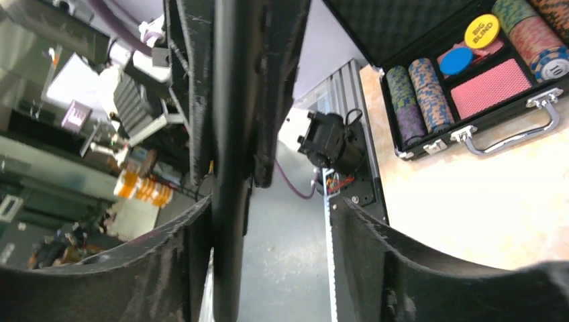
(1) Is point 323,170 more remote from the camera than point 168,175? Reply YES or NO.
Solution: NO
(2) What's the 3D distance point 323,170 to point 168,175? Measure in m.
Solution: 3.21 m
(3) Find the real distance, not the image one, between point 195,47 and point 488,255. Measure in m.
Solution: 0.42 m
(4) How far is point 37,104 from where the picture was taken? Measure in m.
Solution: 3.41 m
